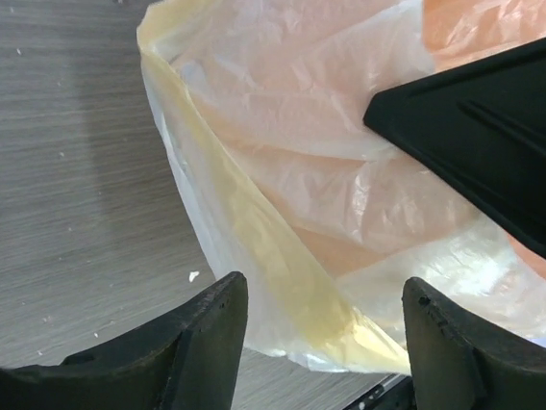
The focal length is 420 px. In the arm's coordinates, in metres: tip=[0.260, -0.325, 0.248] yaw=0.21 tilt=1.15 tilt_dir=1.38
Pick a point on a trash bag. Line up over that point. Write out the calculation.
Trash bag: pixel (323, 216)
Spot straight below the gripper: (275, 283)
Error right in the image ≈ 0.011 m
Error up in the image ≈ 0.027 m
Image right, in the arm's axes = (cos(yaw), sin(yaw)) = (cos(0.21), sin(0.21)) = (0.978, 0.208)
Image up, in the arm's axes = (-sin(yaw), cos(yaw)) = (-0.208, 0.978)
Move = error right × image right + error up × image up = 0.011 × (0.978, 0.208) + 0.027 × (-0.208, 0.978) = (0.005, 0.029) m
Goal = tip + move = (0.260, -0.325) + (0.005, 0.029) = (0.265, -0.296) m
Distance to move = √(0.005² + 0.029²) = 0.029 m
Already lined up (within 0.02 m)? 0.029 ≥ 0.02, so no
